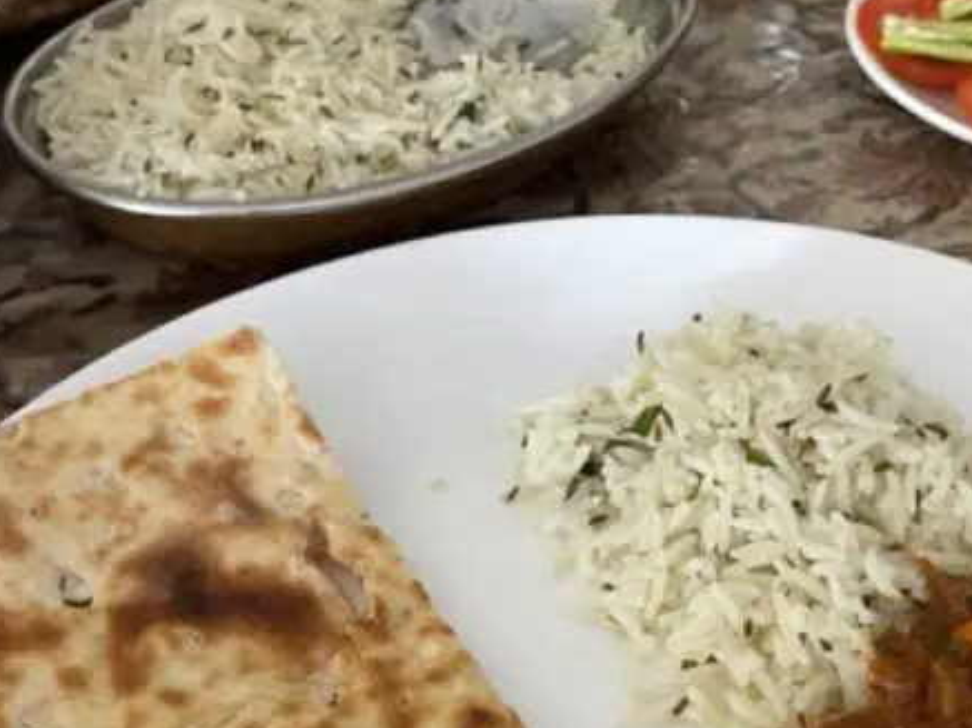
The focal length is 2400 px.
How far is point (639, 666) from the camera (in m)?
0.54
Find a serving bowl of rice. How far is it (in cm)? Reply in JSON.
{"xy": [332, 85], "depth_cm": 66.3}
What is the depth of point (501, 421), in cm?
59.6
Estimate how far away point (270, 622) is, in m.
0.52
